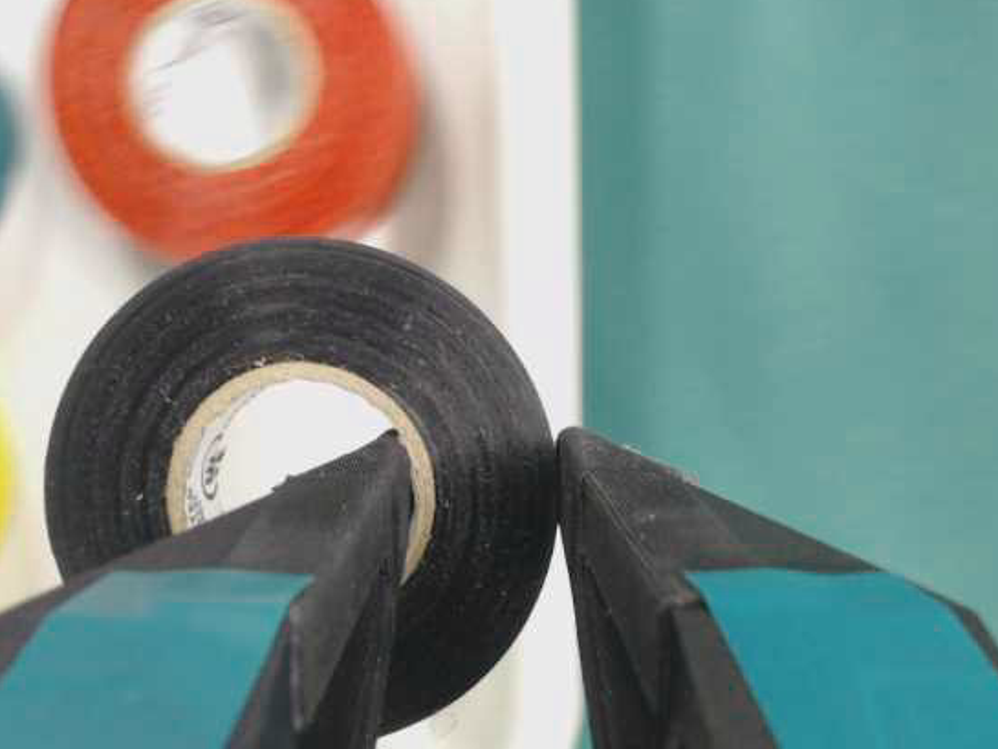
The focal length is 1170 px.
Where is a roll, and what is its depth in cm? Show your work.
Position in the image: (227, 116)
Edge pixels: (57, 123), (416, 123)
Size in the image = 416 - 57 = 359 px
Real size ≈ 7.1 cm
Depth = focal length · real size / size in the image = 1170 · 7.1 / 359 = 23.1 cm
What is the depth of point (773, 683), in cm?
7.9
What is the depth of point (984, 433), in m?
0.224
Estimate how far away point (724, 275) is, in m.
0.232
